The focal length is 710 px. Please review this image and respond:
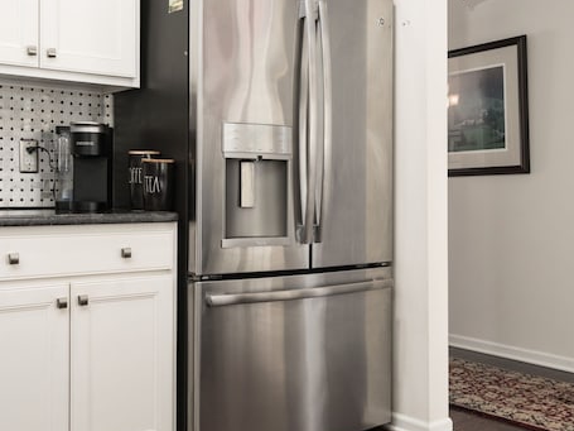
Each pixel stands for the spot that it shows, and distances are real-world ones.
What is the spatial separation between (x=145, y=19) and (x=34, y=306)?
119 cm

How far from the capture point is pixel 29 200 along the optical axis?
9.13 ft

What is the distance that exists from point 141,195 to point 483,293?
253cm

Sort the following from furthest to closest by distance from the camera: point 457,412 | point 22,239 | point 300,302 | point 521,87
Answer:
point 521,87
point 457,412
point 300,302
point 22,239

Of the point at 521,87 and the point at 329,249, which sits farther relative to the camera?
the point at 521,87

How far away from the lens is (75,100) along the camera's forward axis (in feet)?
9.44

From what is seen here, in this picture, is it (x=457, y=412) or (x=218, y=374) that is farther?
(x=457, y=412)

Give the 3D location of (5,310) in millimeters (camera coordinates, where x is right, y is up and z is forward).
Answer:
(-838, -282, 2152)

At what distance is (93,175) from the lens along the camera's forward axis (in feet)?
8.51

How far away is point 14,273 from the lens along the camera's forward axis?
2.17m

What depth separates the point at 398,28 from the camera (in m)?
2.99

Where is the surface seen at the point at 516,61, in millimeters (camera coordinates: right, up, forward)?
(1323, 887, 4073)

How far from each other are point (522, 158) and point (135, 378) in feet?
8.67

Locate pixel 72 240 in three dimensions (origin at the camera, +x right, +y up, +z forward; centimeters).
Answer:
(-67, -8, 226)

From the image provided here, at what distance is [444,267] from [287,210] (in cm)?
75

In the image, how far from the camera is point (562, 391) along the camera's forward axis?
351 cm

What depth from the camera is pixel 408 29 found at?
294 centimetres

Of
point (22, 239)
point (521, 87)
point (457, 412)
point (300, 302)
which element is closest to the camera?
point (22, 239)

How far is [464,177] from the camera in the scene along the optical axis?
4.43 meters

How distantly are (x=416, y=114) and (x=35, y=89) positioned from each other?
4.96ft

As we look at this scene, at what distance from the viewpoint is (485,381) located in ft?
12.2

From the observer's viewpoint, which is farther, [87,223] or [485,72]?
[485,72]

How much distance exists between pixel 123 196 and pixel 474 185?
233 centimetres
